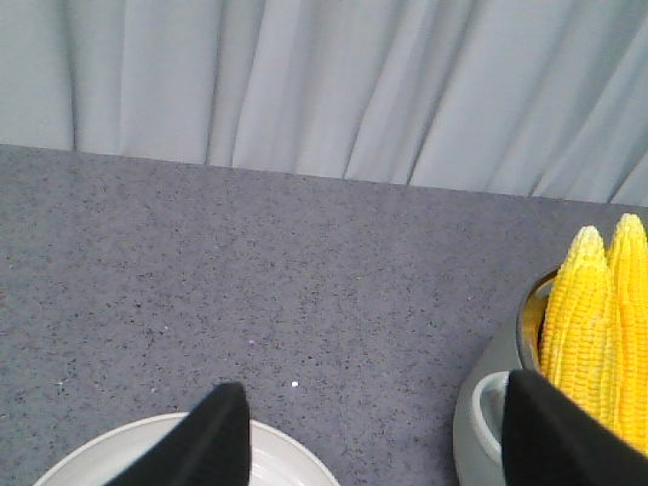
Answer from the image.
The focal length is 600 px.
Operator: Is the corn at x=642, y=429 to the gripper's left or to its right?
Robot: Right.
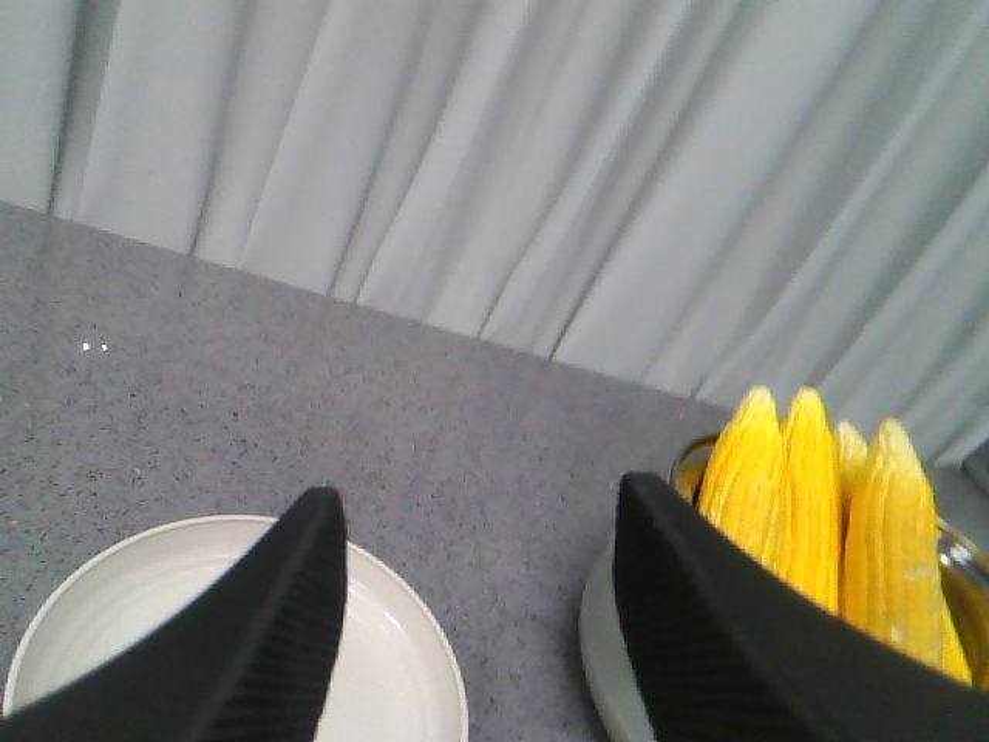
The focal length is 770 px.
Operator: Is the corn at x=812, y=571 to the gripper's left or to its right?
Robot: Right.
